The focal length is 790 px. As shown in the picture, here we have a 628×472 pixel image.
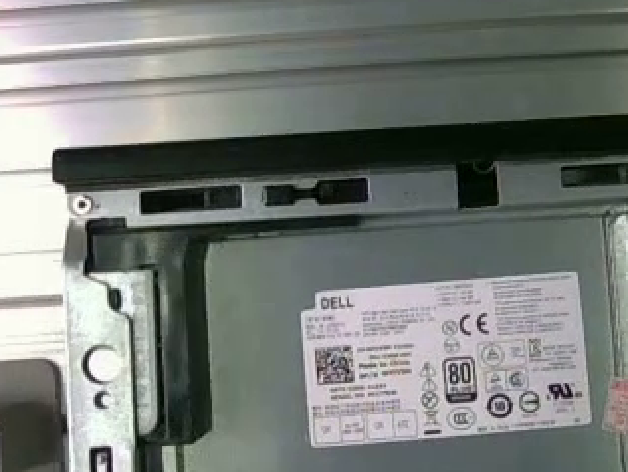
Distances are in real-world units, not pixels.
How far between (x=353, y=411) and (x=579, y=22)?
25.7 cm

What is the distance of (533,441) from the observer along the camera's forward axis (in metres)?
0.209

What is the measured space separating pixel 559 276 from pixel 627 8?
0.740 feet

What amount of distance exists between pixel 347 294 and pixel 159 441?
6.3 cm

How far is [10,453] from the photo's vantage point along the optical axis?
1.107ft

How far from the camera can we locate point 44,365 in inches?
14.62

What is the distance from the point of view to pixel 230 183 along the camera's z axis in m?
0.209

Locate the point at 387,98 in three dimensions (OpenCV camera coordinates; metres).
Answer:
(0.036, -0.067, 0.382)

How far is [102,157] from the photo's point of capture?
20.9 cm

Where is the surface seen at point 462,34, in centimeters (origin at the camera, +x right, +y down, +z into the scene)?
(7.3, -9.8, 38.3)

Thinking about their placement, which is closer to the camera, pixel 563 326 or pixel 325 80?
pixel 563 326

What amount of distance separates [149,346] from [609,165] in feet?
0.427

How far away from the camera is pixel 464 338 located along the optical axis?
0.212m

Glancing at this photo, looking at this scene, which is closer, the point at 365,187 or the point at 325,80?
the point at 365,187

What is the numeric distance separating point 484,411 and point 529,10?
0.241 meters

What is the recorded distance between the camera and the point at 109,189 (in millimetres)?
210

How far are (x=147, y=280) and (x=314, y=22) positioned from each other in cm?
22.0

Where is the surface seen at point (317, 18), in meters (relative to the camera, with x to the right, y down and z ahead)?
(0.002, -0.106, 0.387)

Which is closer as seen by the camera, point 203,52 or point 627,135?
point 627,135

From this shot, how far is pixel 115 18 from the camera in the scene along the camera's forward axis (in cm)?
39.1

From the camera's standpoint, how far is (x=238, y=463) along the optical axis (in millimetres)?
212
